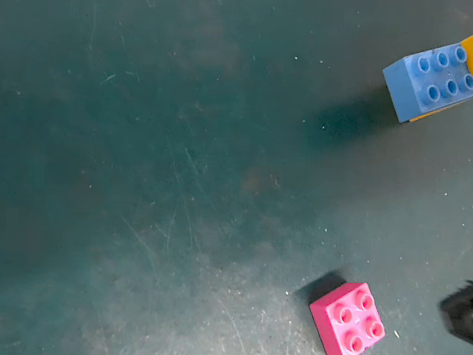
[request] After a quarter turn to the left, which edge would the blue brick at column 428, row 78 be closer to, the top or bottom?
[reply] Top.
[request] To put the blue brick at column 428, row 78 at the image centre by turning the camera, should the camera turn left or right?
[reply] Right.
